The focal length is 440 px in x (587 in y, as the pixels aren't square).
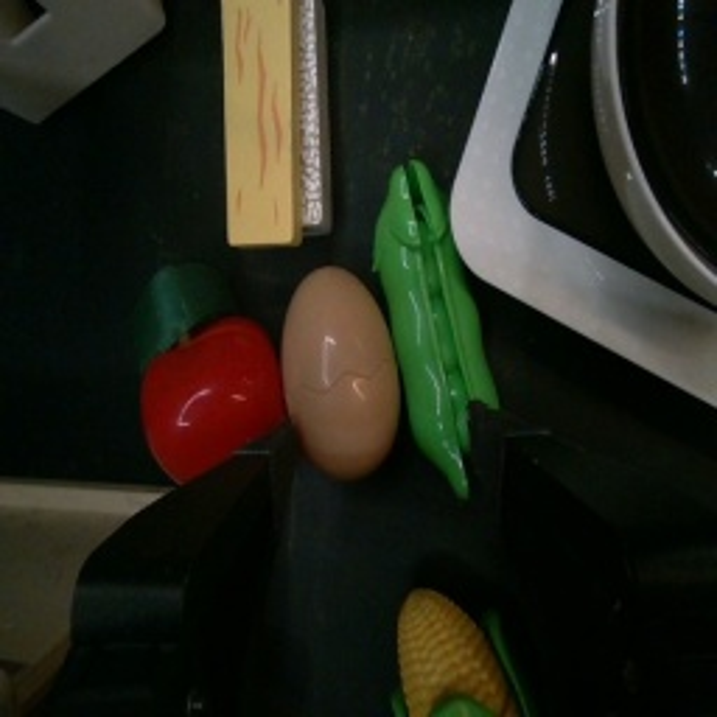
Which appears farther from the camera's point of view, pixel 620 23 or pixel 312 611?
pixel 312 611

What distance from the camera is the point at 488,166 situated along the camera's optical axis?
0.490 ft

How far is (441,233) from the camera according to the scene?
0.16 meters

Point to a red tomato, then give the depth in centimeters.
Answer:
[208,401], 15.8 centimeters

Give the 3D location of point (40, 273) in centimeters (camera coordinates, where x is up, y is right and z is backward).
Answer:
(3.4, -15.9, -22.0)

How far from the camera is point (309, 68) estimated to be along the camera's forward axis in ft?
0.56

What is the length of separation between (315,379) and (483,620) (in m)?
0.10

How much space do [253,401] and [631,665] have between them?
0.407 ft

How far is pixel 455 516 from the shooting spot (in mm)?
188

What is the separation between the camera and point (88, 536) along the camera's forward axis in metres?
0.18

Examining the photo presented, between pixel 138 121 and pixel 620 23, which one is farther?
pixel 138 121

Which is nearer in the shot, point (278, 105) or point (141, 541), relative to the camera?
point (141, 541)

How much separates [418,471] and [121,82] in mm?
197

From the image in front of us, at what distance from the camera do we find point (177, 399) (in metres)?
0.16

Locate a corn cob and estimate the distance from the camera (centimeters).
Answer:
(449, 651), 16.0 centimeters

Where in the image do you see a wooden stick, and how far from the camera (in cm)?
(275,119), 16.1 cm

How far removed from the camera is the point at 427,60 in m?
0.18

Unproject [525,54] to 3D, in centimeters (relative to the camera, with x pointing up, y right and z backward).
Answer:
(7.8, 5.9, -14.7)

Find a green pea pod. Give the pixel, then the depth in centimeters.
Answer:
[435, 326], 16.0 centimeters

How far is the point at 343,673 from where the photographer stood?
199mm

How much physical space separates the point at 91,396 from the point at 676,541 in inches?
9.26

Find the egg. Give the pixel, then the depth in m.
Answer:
[343,371], 0.146 m
